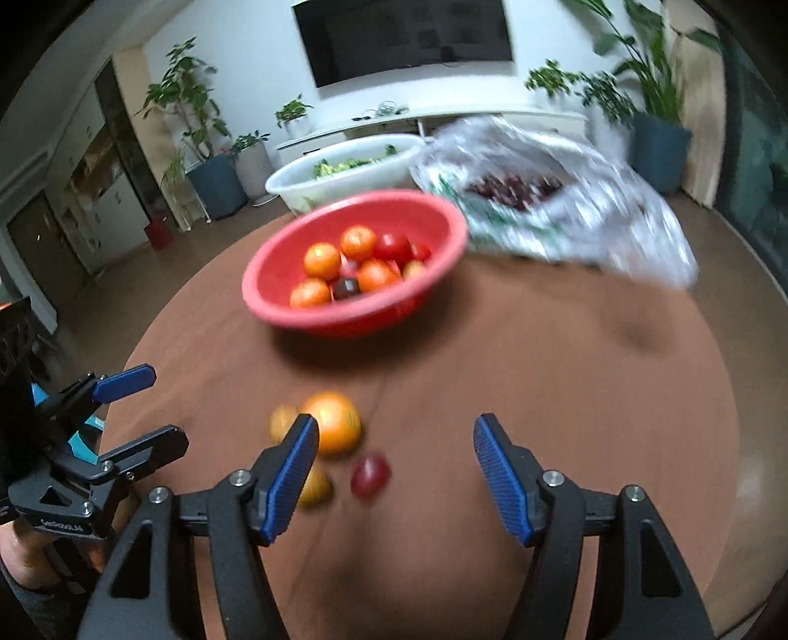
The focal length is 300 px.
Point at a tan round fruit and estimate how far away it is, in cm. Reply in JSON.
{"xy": [285, 414], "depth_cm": 18.1}
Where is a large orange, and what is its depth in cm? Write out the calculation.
Position in the image: (338, 418)
Edge pixels: (321, 393), (346, 452)
Size in the image = √((346 - 321)² + (452 - 393)²) = 64 px
True size ≈ 3.8 cm
Distance = focal length · true size / size in the image = 300 · 3.8 / 64 = 17.8 cm
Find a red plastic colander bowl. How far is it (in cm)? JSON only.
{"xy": [431, 221], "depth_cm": 26.3}
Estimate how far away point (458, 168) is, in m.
0.278
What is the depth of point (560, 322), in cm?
21.2
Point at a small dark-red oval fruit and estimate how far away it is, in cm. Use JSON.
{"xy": [370, 476], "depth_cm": 15.2}
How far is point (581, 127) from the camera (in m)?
1.170
